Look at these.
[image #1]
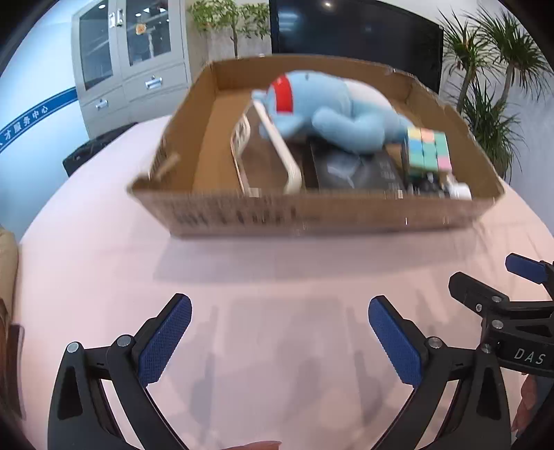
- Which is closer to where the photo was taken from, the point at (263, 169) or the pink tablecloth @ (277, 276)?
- The pink tablecloth @ (277, 276).
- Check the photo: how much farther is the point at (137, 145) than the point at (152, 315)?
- 346 mm.
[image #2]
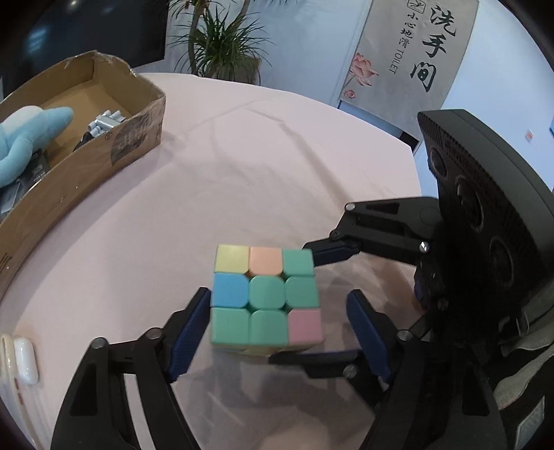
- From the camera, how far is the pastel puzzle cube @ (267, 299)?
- 96 mm.
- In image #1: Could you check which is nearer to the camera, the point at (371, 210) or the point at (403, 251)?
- The point at (371, 210).
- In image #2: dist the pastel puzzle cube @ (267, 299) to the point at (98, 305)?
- 108 mm.
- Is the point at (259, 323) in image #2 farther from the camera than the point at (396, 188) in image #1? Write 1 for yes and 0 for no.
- 0
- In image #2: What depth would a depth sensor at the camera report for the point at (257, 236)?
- 155 mm.
